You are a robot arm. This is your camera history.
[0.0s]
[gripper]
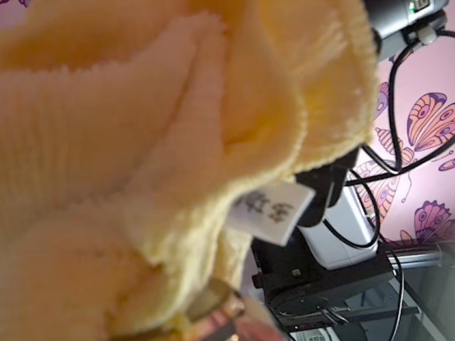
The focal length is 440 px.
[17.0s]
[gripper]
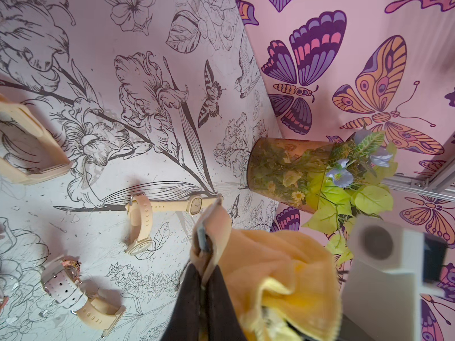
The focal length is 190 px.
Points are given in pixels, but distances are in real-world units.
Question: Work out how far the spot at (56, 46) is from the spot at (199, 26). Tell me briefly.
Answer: 19 cm or so.

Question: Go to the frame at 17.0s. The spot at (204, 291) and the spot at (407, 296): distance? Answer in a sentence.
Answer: The distance is about 15 cm.

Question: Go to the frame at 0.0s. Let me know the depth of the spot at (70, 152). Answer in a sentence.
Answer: Its depth is about 7 cm.

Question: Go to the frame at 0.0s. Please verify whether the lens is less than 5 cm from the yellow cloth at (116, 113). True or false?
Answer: false

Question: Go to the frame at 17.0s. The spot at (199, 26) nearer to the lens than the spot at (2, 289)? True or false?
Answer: false

